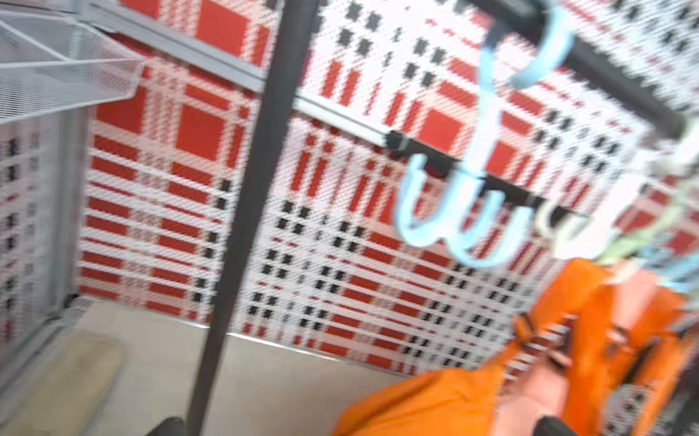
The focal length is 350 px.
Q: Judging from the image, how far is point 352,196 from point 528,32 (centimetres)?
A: Somewhere around 47.4cm.
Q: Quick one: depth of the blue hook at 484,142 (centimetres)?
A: I'd estimate 18.4cm.
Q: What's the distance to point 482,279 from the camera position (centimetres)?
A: Its depth is about 74.6cm.
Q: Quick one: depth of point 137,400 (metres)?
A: It's about 0.517m away.
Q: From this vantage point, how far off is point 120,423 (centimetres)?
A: Depth: 48.2cm.
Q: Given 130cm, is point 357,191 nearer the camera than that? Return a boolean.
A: True
